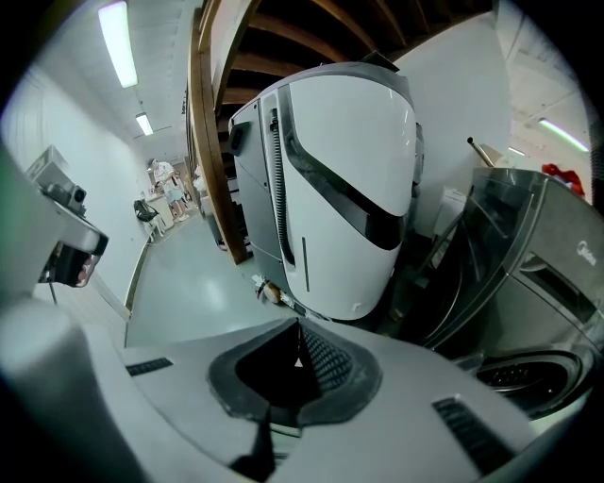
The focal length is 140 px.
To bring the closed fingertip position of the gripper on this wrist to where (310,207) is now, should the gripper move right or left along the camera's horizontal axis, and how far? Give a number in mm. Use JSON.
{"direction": "right", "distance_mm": 30}

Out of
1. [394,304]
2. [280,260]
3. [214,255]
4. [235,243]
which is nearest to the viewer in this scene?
[280,260]

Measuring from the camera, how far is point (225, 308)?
94.9 centimetres

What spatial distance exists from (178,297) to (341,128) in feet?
5.564

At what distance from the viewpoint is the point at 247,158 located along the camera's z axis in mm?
433

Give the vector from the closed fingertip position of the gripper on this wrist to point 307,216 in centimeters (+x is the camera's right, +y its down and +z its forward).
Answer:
(2.1, -13.5, 27.8)

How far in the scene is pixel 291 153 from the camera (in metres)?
0.323

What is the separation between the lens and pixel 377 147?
0.249 meters

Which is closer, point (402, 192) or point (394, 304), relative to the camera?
point (402, 192)

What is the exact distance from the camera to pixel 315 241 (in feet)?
1.337

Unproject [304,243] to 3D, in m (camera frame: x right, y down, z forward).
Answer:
(0.007, -0.008, 0.437)

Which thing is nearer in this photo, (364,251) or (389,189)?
(389,189)

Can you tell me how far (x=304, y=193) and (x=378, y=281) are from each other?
1.213 ft

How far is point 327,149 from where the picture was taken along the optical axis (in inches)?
11.04

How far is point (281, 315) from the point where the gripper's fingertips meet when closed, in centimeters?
83.5

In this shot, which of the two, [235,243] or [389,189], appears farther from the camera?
[235,243]

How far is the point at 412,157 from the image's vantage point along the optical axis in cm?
27.8

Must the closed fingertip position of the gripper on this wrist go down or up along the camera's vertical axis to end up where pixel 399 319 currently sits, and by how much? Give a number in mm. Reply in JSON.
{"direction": "down", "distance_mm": 381}

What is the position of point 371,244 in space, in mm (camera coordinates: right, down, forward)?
(178, -4, 346)

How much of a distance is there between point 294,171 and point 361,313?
1.817ft

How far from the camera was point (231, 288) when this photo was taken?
108.8 centimetres

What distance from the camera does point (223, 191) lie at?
0.995 meters

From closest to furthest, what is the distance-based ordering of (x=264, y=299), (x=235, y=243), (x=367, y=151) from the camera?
(x=367, y=151) < (x=264, y=299) < (x=235, y=243)

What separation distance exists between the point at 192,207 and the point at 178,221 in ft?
1.814

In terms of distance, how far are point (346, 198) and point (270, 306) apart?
844mm

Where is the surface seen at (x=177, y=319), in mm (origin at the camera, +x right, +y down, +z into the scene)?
(-1056, 621, 903)

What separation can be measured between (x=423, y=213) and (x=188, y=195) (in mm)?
4549
